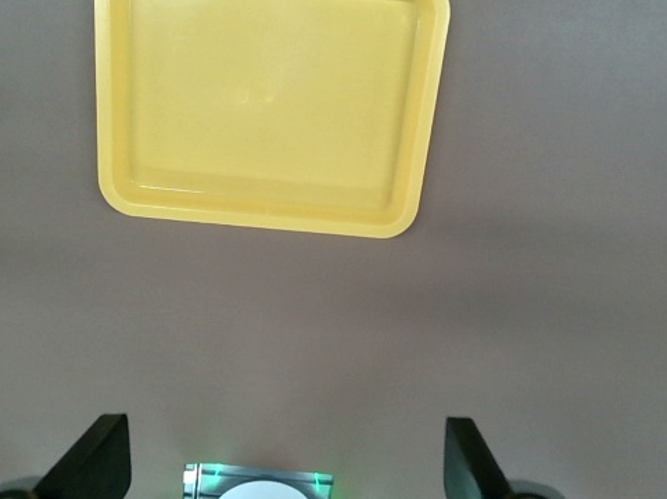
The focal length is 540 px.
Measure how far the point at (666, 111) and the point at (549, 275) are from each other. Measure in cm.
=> 21.8 cm
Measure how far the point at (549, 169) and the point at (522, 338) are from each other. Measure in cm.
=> 21.2 cm
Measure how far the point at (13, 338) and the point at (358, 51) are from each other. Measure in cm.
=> 51.6 cm
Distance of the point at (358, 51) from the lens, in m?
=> 0.540 m
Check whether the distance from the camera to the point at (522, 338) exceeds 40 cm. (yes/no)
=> yes
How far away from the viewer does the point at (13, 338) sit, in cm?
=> 63.1 cm
